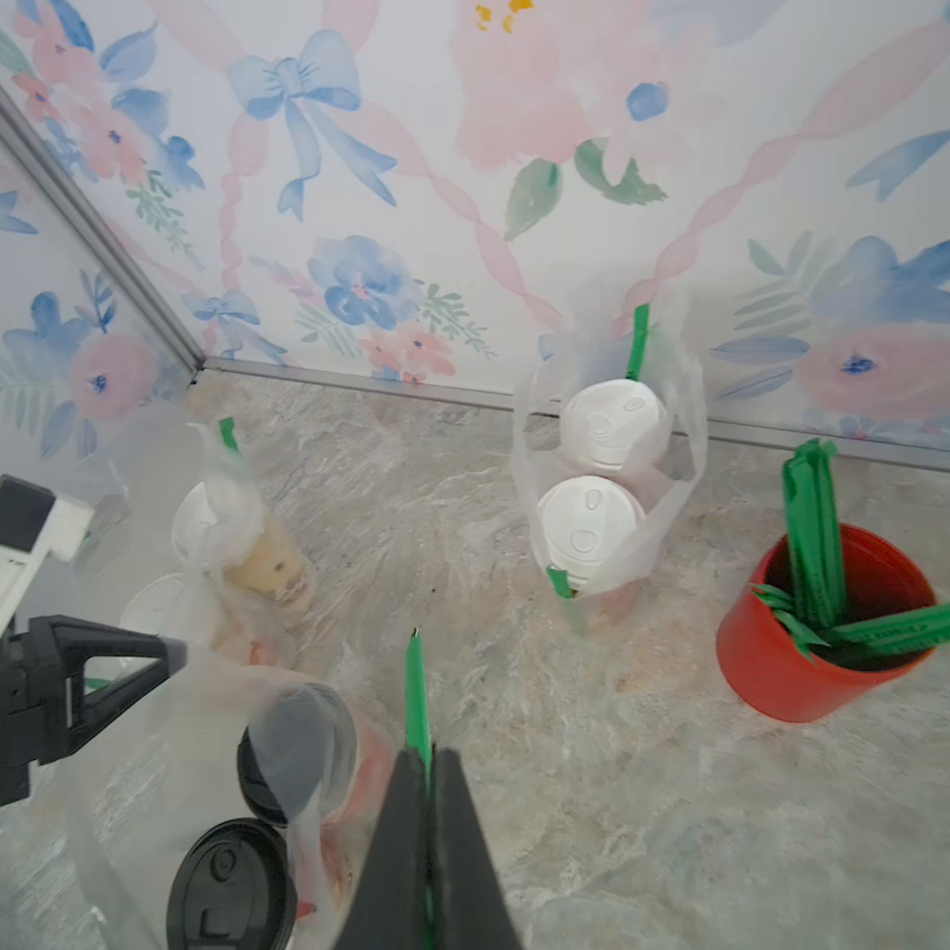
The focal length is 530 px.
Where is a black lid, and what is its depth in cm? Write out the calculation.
Pixel: (232, 905)
Endpoints: (173, 884), (292, 884)
Apparent size = 292 - 173 = 119 px
True size: about 7.8 cm
Distance = focal length * true size / apparent size = 530 * 7.8 / 119 = 34.7 cm
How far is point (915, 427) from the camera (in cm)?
56.4
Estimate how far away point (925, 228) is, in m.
0.423
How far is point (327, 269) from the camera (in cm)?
68.5
